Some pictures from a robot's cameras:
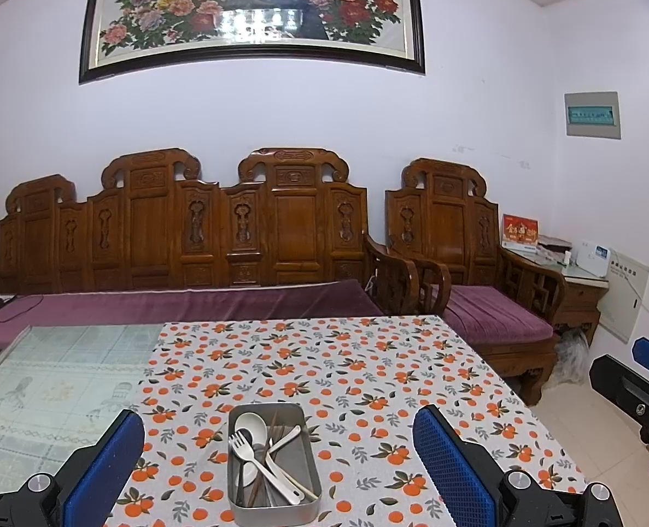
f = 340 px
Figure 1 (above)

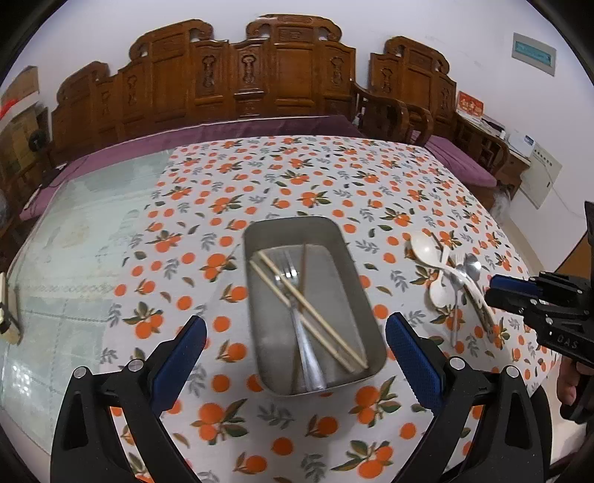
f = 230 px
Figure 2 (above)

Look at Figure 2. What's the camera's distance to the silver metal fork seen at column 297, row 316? around 26 cm
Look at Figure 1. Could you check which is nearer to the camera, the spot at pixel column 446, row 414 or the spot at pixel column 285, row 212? the spot at pixel column 446, row 414
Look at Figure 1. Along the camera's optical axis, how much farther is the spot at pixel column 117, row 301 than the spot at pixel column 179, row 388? around 68 cm
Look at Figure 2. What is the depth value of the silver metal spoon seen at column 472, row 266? around 31 cm
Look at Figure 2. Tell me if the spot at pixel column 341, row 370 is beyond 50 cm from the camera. no
